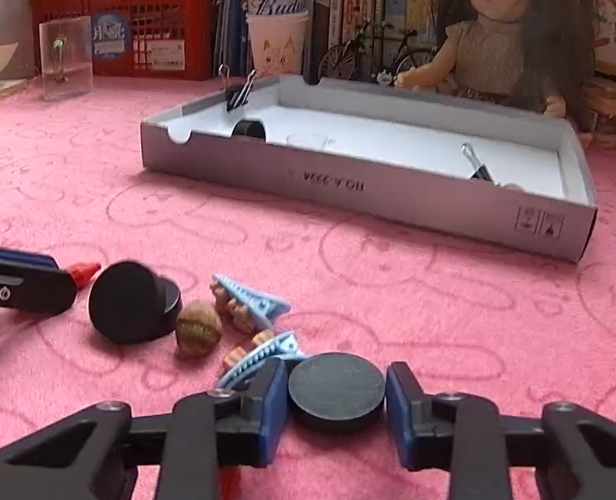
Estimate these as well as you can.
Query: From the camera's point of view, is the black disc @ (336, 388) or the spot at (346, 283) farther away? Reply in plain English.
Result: The spot at (346, 283) is further.
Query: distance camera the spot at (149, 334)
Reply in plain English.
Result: The depth is 0.192 metres.
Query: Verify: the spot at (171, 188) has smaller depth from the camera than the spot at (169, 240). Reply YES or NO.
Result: NO
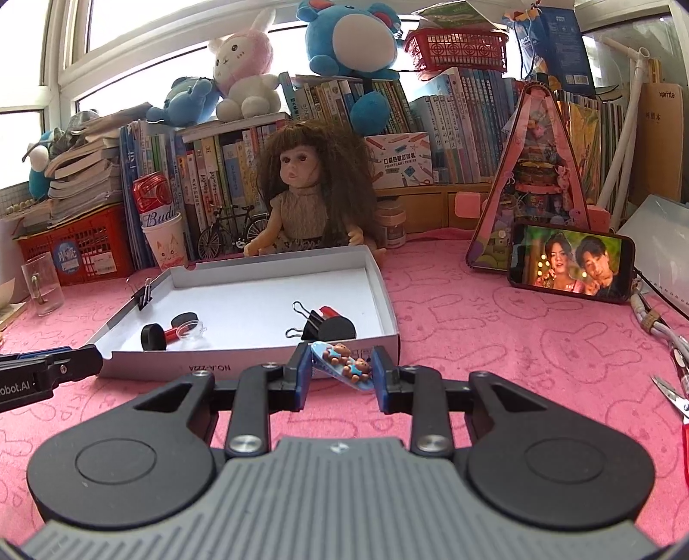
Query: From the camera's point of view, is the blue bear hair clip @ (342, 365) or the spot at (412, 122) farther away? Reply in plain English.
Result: The spot at (412, 122) is further.
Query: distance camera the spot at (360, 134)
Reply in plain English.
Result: The depth is 0.536 metres.
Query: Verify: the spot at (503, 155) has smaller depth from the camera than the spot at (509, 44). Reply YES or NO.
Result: YES
